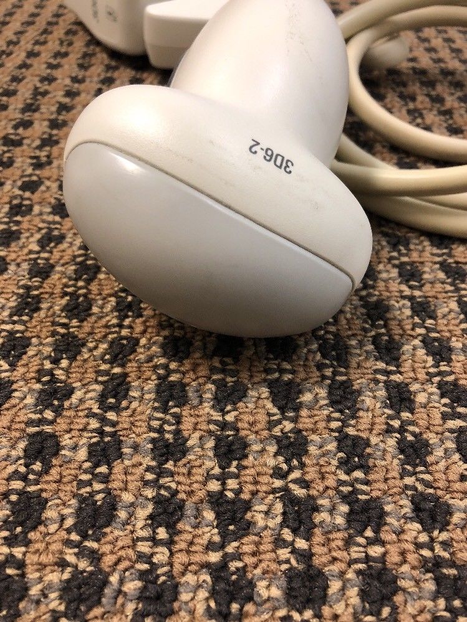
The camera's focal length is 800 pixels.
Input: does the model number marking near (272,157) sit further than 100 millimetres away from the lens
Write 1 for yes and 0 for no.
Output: 1
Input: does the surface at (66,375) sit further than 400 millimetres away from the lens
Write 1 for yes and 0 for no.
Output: 0
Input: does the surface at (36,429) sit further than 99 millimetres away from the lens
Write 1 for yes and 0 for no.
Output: 1
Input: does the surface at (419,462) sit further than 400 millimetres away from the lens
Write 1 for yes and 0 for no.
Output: 0
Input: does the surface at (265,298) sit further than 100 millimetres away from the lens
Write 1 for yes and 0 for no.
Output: 1
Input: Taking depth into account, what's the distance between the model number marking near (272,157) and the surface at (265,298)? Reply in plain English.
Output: The surface at (265,298) lies at a distance from the model number marking near (272,157) of about 3.3 centimetres.
